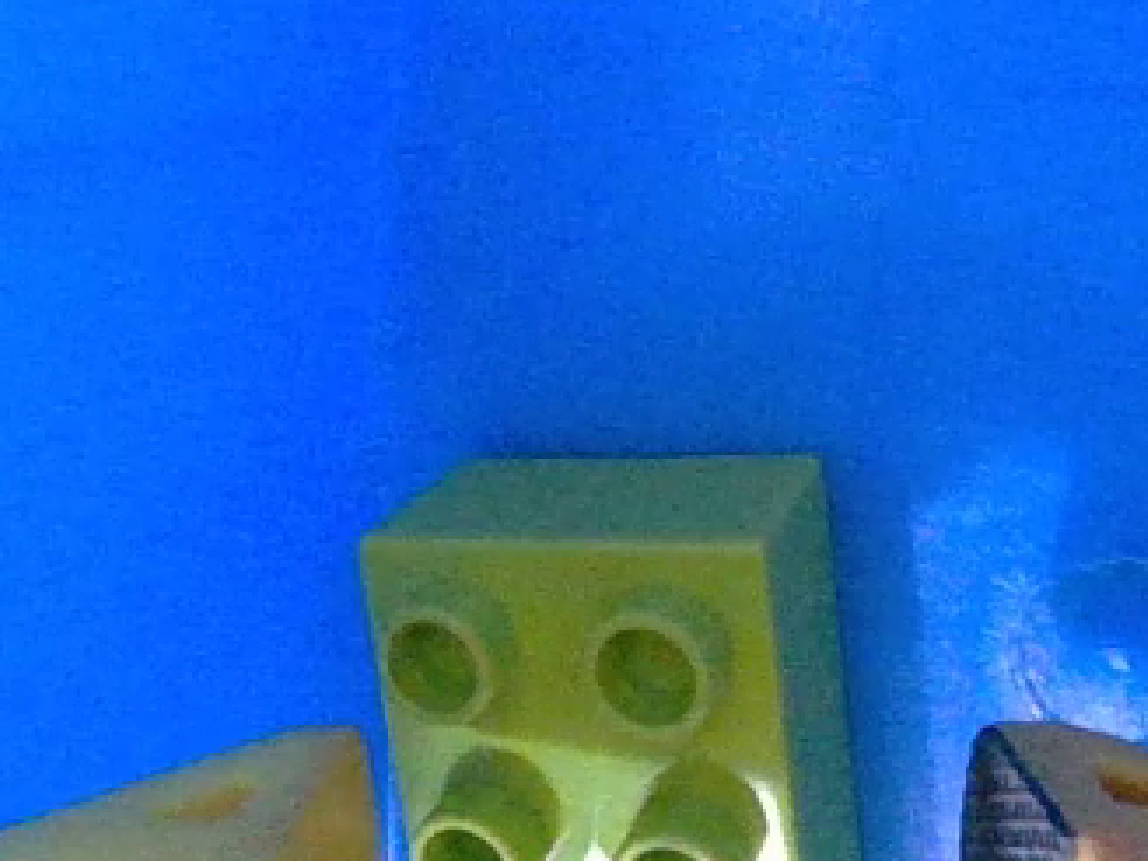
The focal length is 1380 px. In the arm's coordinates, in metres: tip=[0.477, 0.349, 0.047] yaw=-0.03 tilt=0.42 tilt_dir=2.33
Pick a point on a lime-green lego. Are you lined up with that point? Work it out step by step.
Lime-green lego: at (603, 635)
Spot straight below the gripper: (674, 799)
Gap right in the picture ≈ -0.004 m
Gap up in the picture ≈ 0.012 m
Picture right, in the arm's axes = (cos(yaw), sin(yaw)) = (cos(-0.03), sin(-0.03)) = (1.000, -0.030)
Picture up, in the arm's axes = (-sin(yaw), cos(yaw)) = (0.030, 1.000)
Move = gap right × picture right + gap up × picture up = -0.004 × (1.000, -0.030) + 0.012 × (0.030, 1.000) = (-0.004, 0.012) m
New position = tip + move = (0.477, 0.349) + (-0.004, 0.012) = (0.473, 0.361) m
Distance to move = √((-0.004)² + 0.012²) = 0.013 m
Lined up (within 0.02 m)? 0.013 < 0.02, so yes
